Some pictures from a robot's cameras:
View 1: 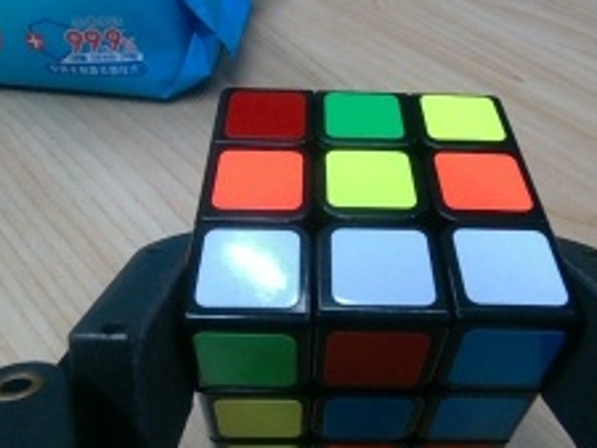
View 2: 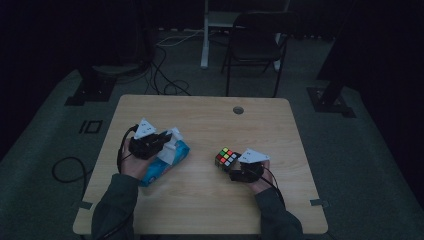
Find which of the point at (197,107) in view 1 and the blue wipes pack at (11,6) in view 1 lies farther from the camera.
That would be the point at (197,107) in view 1.

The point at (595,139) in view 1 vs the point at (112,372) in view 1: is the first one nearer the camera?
No

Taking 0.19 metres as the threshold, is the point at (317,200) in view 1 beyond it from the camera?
No

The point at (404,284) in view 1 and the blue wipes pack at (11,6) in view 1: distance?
It comes to 0.206 metres.

